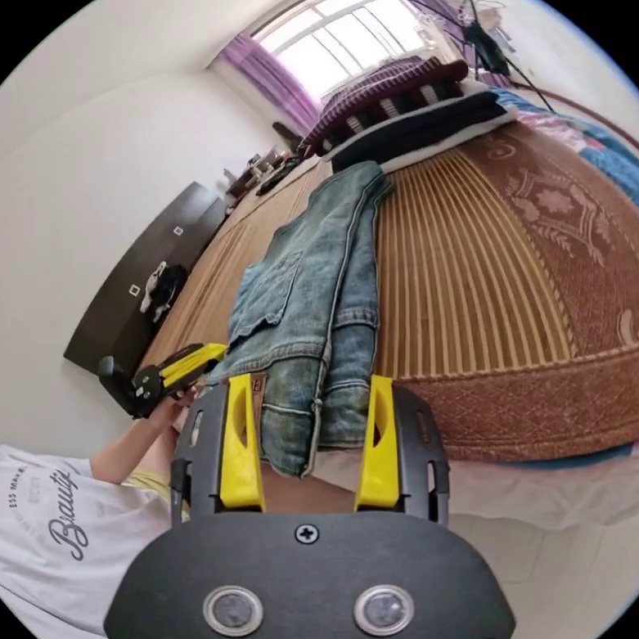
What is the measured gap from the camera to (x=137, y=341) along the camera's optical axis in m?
1.940

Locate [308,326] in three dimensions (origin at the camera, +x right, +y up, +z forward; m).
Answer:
(-0.013, -0.008, 0.280)

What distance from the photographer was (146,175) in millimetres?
2245

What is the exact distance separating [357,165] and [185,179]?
134.22 inches

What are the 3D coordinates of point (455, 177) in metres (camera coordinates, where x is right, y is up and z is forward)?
(0.311, 0.338, 0.433)

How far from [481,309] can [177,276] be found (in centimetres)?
223.6

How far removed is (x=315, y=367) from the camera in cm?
24.8

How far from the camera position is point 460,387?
213mm

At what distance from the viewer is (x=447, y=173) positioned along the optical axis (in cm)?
45.9

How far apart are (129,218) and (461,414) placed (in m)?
3.284

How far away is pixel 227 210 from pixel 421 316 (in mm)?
3595

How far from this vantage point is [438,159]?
1.719 feet

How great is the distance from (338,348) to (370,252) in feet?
0.609

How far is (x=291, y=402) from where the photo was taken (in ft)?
0.771

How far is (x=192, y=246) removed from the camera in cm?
264.2

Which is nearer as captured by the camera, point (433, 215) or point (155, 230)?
point (433, 215)

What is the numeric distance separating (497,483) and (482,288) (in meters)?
0.233

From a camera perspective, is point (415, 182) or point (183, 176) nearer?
point (415, 182)

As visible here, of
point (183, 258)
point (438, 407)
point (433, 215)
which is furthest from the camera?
point (183, 258)

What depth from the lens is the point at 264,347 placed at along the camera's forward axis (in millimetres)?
311

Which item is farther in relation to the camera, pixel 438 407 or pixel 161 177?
pixel 161 177

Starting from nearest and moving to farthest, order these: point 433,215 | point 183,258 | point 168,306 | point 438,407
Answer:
point 438,407
point 433,215
point 168,306
point 183,258

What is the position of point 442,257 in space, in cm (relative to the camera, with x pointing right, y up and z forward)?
(19.2, 10.2, 33.3)
